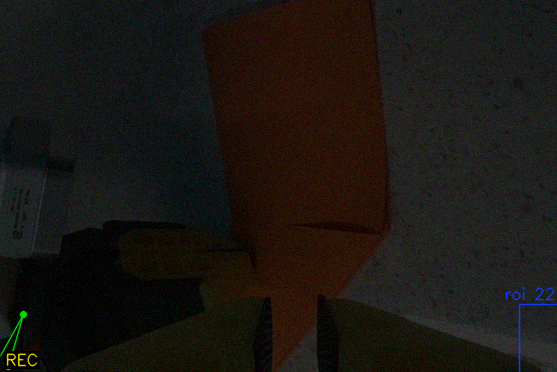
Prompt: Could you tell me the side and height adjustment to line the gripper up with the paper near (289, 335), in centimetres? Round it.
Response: left: 0 cm; down: 11 cm

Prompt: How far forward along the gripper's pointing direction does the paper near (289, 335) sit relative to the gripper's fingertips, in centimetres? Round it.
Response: 10 cm

